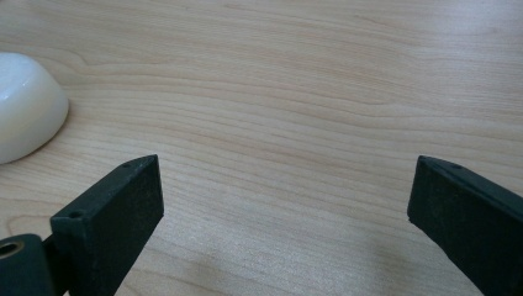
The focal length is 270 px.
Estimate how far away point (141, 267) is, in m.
0.113
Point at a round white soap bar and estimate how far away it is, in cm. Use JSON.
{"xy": [33, 100], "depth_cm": 14.7}
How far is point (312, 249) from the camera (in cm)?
11.2
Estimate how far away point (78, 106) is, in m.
0.180
